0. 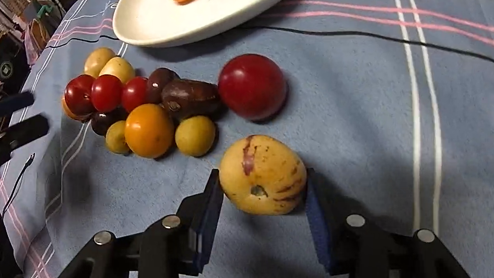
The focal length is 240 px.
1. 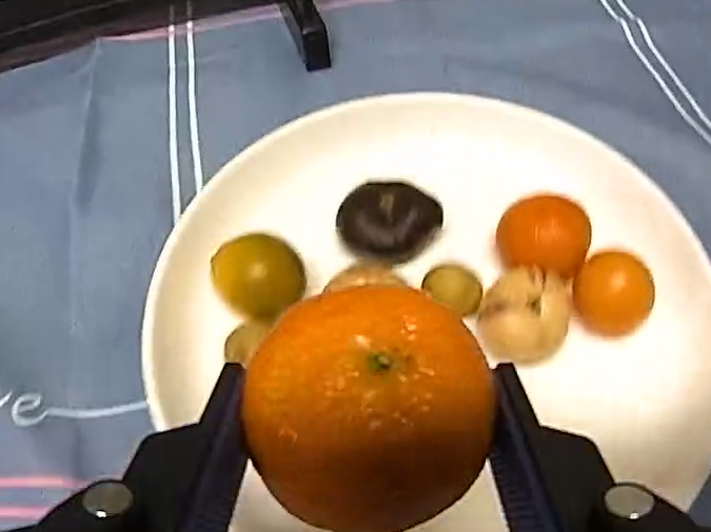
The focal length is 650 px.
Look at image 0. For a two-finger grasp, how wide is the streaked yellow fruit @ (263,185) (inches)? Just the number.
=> 1.6
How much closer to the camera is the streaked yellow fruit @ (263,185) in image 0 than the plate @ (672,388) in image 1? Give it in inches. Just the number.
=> 6.2
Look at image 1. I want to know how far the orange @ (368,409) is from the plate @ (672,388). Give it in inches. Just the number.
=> 8.5
